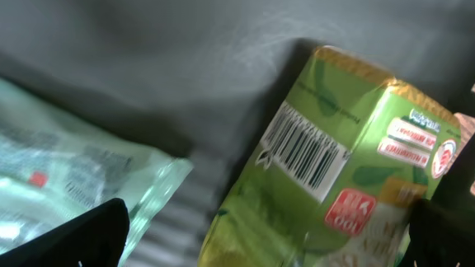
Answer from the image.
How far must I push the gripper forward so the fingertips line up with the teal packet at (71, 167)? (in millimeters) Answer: approx. 11 millimeters
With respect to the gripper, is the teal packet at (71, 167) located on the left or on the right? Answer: left
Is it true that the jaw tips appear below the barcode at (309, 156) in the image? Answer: yes
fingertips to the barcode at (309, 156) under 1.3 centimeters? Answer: no
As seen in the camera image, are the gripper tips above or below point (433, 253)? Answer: above
